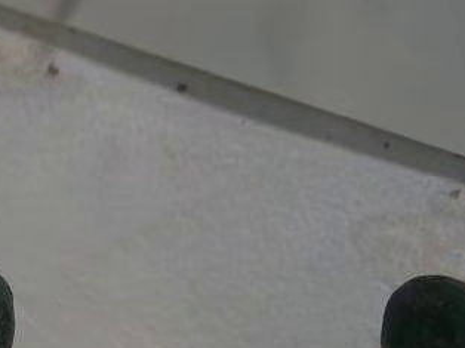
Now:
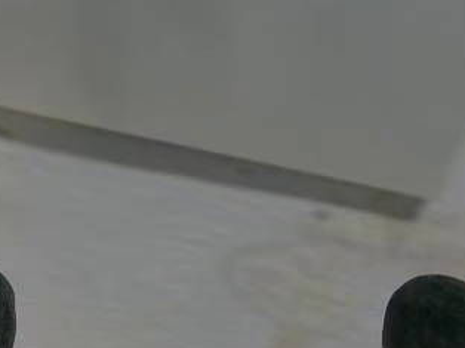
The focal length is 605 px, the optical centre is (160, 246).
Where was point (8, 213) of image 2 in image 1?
[174, 162]
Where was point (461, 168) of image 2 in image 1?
out of view
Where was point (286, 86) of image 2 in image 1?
[439, 70]
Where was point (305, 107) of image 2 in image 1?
[454, 90]
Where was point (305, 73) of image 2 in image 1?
[459, 59]
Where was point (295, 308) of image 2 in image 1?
hidden
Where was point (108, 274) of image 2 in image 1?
[251, 227]
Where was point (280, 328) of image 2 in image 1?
hidden
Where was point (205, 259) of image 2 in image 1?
[339, 224]
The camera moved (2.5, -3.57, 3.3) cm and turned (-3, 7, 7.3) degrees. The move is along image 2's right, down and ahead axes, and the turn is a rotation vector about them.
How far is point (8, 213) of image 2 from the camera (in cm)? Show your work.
Match in image 1: (174, 162)
Lens distortion: small
Corrected for the turn = (174, 162) rotated by (3, -7, -7.3) degrees = (87, 133)
Disparity in y = 133 − 213 = -80 px
Pixels from centre = 133 − 246 = -113 px
Depth = (focal length × move down − pixels from centre × move ahead) / disparity = (605 × (-3.57) − (-113) × 3.3) / (-80) = (-2159.85 − (-372.9)) / (-80) = -1786.95 / (-80) = 22.3 cm
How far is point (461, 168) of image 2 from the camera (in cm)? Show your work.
Match in image 1: out of view, so can't triangulate
Depth by eye ≈ 20.9 cm
